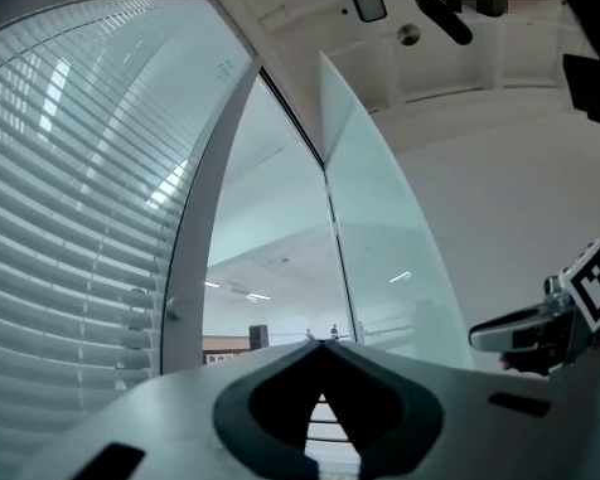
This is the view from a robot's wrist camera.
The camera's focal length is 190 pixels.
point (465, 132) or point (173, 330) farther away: point (465, 132)
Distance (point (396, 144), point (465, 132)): 31.1 inches
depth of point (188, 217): 10.4 inches
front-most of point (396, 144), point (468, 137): point (468, 137)
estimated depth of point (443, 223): 44.9 inches
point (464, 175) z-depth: 45.6 inches
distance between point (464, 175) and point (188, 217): 70.5 inches
